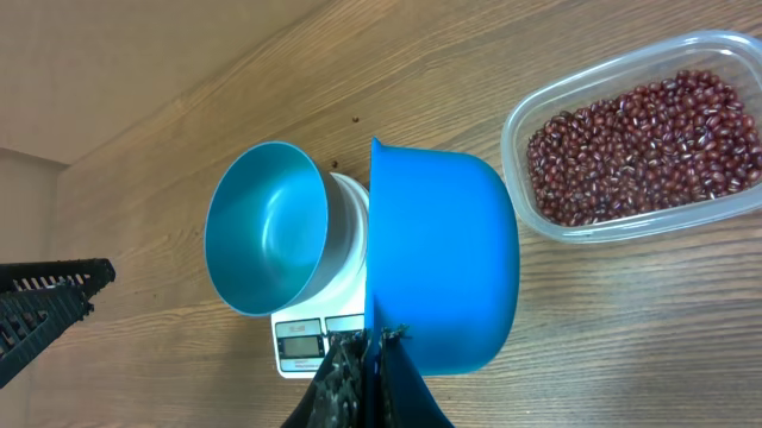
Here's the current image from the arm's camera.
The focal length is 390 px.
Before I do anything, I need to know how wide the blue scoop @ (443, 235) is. 4.1 centimeters
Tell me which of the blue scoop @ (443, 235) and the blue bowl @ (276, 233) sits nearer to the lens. the blue scoop
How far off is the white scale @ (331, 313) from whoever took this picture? 40.3 centimeters
